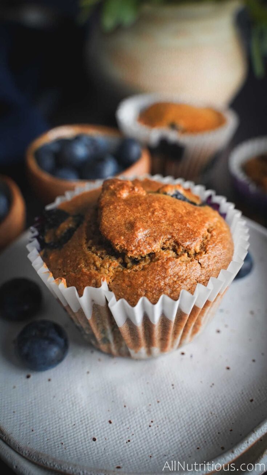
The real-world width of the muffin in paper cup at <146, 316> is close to 63 mm.
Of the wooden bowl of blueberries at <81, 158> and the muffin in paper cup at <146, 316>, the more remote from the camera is the wooden bowl of blueberries.
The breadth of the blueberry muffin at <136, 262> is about 71 mm.
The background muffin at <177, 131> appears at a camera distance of 299 mm.
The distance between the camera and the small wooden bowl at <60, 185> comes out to 258 mm.
